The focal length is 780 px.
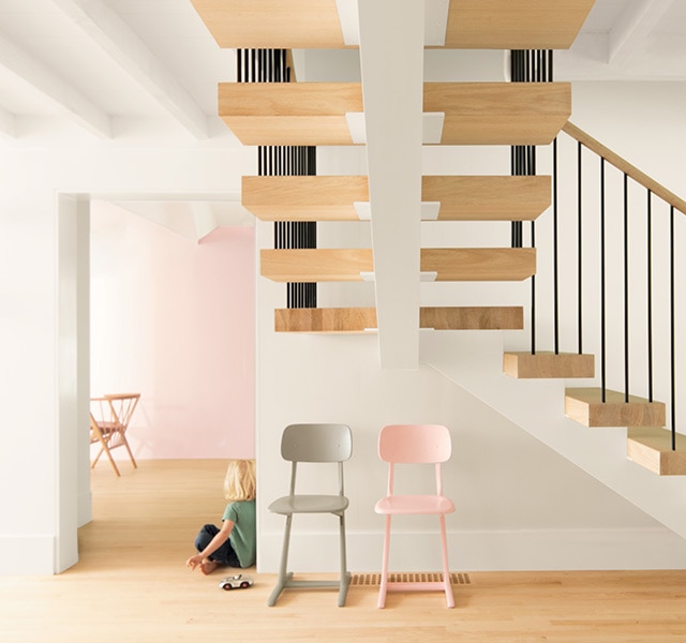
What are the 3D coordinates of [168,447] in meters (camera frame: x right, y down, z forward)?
(-1.98, 1.43, 8.91)

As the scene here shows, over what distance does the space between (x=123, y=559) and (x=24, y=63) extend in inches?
117

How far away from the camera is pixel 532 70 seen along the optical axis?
112 inches

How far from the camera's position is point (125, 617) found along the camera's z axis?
3.95 metres

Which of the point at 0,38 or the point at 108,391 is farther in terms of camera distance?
the point at 108,391

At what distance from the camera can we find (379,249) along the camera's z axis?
2729 mm

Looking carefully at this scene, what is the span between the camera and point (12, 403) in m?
4.75

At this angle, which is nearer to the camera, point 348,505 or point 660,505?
point 660,505

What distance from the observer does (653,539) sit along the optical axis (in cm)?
470

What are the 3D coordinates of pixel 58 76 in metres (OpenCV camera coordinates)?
(-1.50, -1.29, 4.13)

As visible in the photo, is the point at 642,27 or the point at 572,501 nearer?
the point at 642,27

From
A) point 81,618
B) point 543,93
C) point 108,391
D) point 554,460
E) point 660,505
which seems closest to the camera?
point 543,93

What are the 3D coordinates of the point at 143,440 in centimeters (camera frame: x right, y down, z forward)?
(-227, 136, 892)

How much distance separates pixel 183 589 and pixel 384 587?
1.13m

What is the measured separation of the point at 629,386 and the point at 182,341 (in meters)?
5.47

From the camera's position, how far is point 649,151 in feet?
16.0

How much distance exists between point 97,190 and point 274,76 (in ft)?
7.61

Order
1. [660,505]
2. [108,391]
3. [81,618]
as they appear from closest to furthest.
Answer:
[660,505], [81,618], [108,391]

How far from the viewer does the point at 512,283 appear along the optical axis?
4.76 meters

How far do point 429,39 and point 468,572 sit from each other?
11.0 feet

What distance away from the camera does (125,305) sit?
29.6 ft

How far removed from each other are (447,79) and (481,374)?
6.53 feet

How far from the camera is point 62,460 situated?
15.6ft
